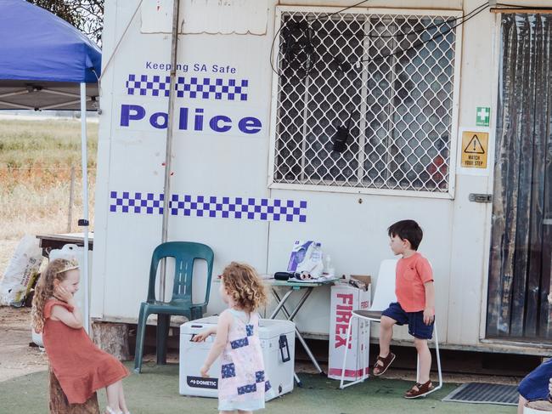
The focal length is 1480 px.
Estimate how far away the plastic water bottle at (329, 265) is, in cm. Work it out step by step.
Endpoints: (328, 254), (328, 278)
Actual size ≈ 16.2 cm
Size in pixels = 278 − 254 = 24 px
Depth = focal length × actual size / size in pixels = 1480 × 16.2 / 24 = 999.0 cm
